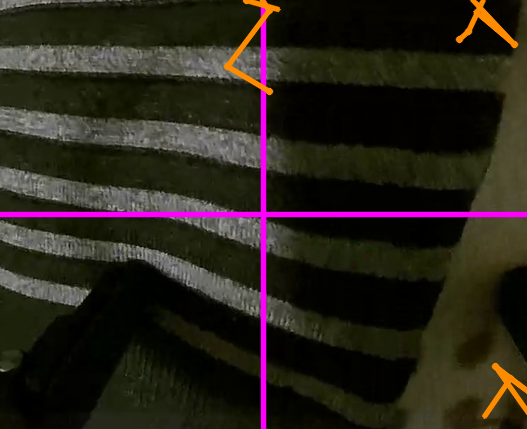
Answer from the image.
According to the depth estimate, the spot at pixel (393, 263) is 8 cm from the camera.
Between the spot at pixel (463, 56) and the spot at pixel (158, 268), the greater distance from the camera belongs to the spot at pixel (158, 268).
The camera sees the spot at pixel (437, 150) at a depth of 8 cm.
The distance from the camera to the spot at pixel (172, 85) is 9 cm.
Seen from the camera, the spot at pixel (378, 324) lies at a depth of 9 cm.
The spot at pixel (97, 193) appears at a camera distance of 10 cm.
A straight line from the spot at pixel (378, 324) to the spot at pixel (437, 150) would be 4 cm long.
